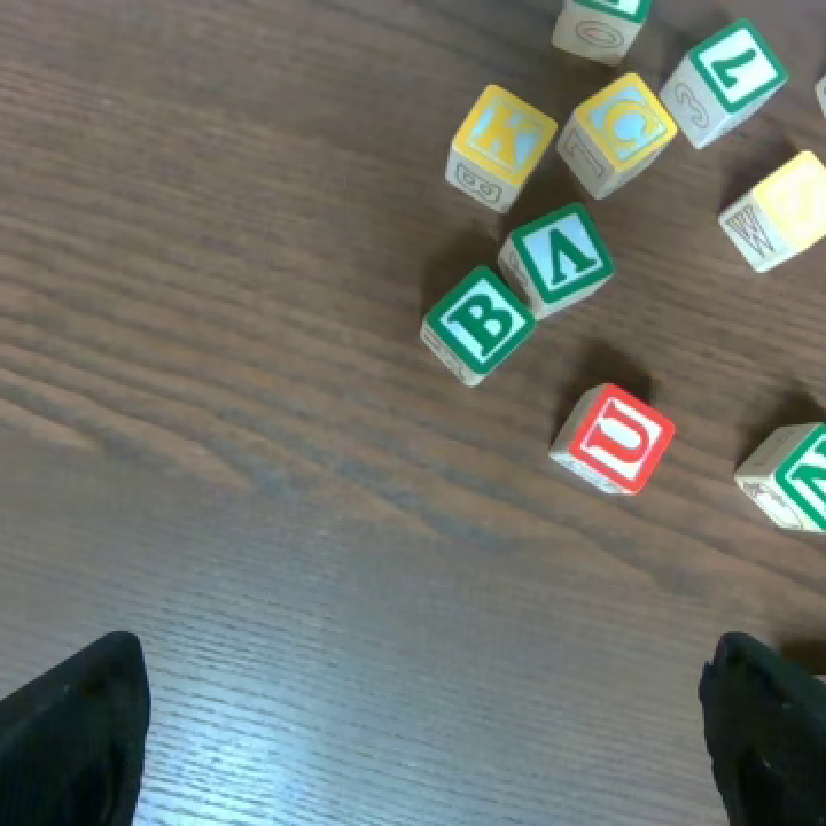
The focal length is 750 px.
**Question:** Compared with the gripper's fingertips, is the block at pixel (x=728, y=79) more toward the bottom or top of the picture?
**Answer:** Top.

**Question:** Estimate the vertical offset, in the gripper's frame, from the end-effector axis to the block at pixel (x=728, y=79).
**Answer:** Up: 6.3 cm.

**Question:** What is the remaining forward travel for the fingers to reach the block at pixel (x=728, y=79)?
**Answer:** About 23.7 cm.

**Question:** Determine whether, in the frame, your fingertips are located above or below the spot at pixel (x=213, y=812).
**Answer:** Above.

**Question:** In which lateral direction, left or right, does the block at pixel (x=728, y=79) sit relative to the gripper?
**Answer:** Right.

